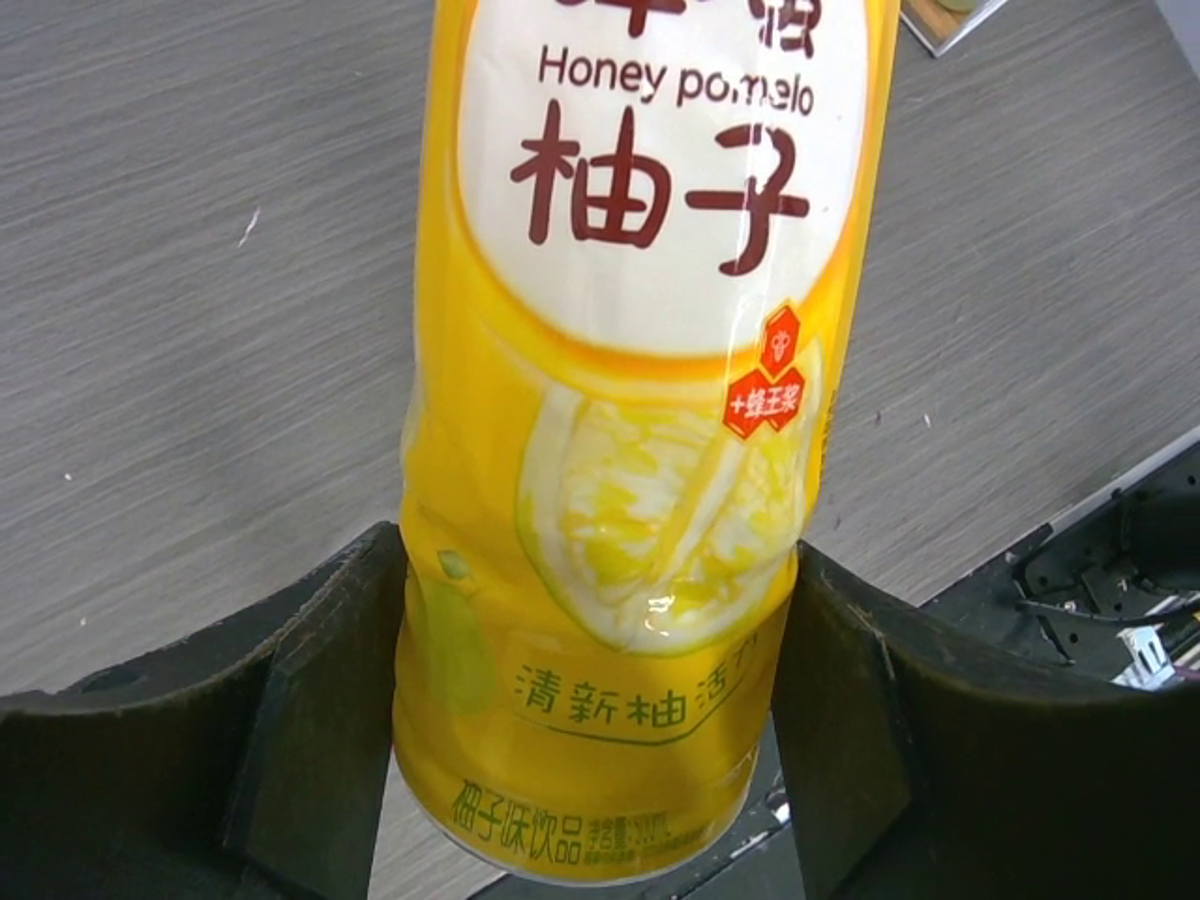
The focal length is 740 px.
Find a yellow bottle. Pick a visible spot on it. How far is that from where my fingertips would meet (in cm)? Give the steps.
Where the fingertips would meet: at (585, 544), depth ≈ 14.9 cm
Yellow bottle: at (638, 375), depth ≈ 9.0 cm
Forward = object depth − fingertip depth = 9.0 − 14.9 = -5.9 cm
Right of the fingertips ≈ 0.8 cm
Down from the fingertips ≈ -2.8 cm
Straight-line distance = √(forward² + right² + down²) = √((-5.9)² + 0.8² + (-2.8)²) = 6.6 cm
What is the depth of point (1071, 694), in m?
0.064
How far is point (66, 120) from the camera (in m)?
0.390
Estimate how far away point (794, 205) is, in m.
0.088
